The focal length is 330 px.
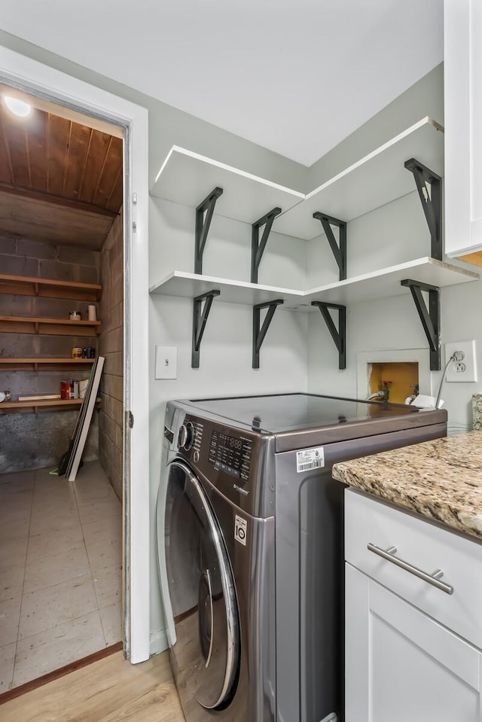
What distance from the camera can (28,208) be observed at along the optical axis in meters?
2.87

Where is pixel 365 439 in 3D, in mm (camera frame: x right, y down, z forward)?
(334, 210, 891)

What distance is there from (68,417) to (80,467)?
0.59m

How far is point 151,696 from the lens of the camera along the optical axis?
1153 mm

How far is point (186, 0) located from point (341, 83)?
2.02 ft

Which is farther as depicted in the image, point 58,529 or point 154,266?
point 58,529

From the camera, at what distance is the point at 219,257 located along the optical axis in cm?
153

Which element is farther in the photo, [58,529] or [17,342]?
[17,342]

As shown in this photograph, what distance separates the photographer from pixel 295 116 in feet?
4.73

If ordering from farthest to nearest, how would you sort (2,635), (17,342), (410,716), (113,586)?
(17,342)
(113,586)
(2,635)
(410,716)

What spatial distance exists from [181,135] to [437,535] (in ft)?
5.39

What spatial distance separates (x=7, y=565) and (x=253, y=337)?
1916mm

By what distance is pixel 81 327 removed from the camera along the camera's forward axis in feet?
12.7

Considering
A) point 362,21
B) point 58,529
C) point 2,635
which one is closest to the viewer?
point 362,21

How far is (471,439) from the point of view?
3.08 feet

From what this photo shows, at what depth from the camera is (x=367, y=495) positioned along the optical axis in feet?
2.31

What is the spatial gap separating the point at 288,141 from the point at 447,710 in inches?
76.4

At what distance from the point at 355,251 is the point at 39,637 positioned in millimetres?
2198

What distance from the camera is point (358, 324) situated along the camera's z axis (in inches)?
60.3

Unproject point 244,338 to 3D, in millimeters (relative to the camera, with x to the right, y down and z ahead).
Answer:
(16, -109, 1601)

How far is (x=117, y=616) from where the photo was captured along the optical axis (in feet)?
5.08

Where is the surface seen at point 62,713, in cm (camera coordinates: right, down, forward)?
(-59, 117, 110)

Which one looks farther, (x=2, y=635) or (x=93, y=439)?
(x=93, y=439)
